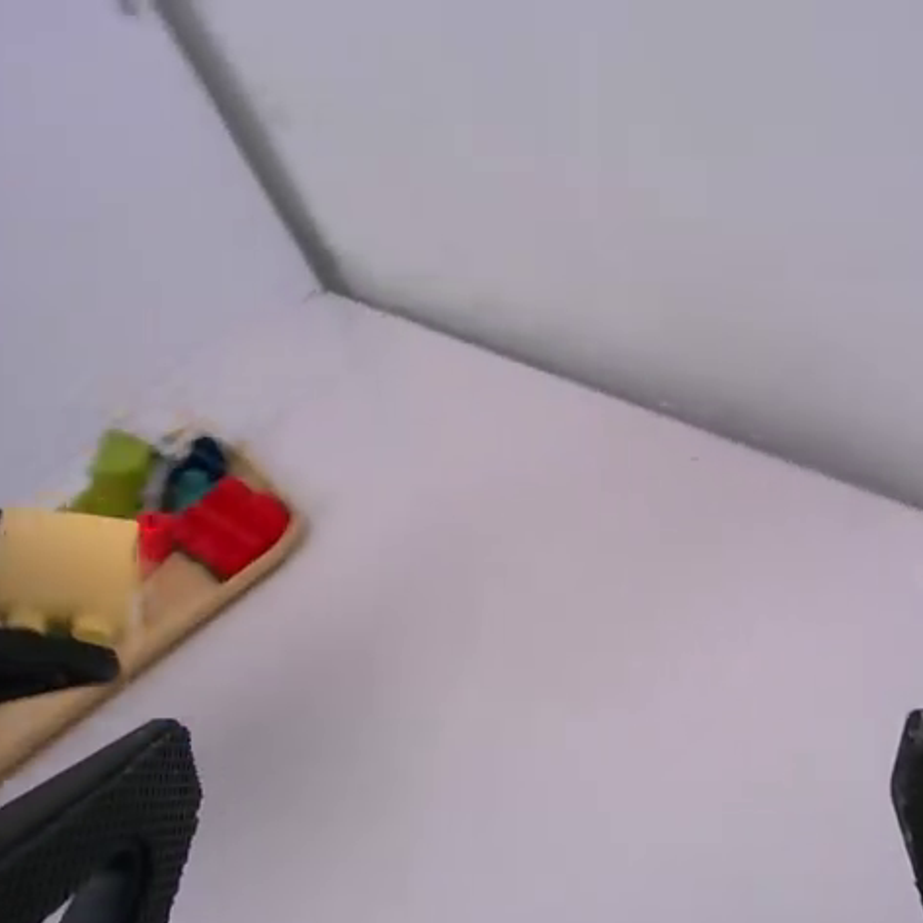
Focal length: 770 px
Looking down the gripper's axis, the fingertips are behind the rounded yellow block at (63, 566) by 10.5 centimetres.
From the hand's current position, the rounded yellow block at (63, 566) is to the left.
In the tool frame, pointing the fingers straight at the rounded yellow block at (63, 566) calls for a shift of 13.1 centimetres to the left and 4.0 centimetres down.
